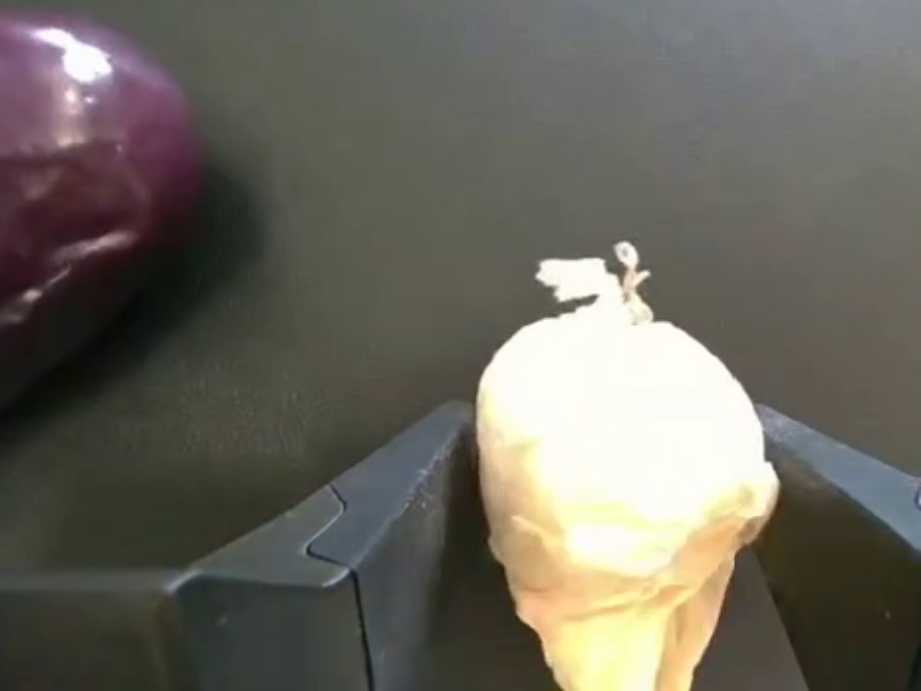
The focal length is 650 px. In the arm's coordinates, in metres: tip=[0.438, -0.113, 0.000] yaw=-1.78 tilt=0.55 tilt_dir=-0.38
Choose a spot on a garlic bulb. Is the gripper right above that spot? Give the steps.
Garlic bulb: pixel (618, 481)
Going straight down, the gripper lands at: (621, 446)
Gap right in the image ≈ -0.006 m
Gap up in the image ≈ -0.005 m
Image right, in the arm's axes = (cos(yaw), sin(yaw)) = (cos(-1.78), sin(-1.78)) = (-0.208, -0.978)
Image up, in the arm's axes = (-sin(yaw), cos(yaw)) = (0.978, -0.208)
Move = gap right × image right + gap up × image up = -0.006 × (-0.208, -0.978) + (-0.005) × (0.978, -0.208) = (-0.004, 0.007) m
Target = tip + move = (0.438, -0.113) + (-0.004, 0.007) = (0.434, -0.106) m
Length of the move = √((-0.004)² + 0.007²) = 0.008 m
Lined up (within 0.02 m)? 0.008 < 0.02, so yes
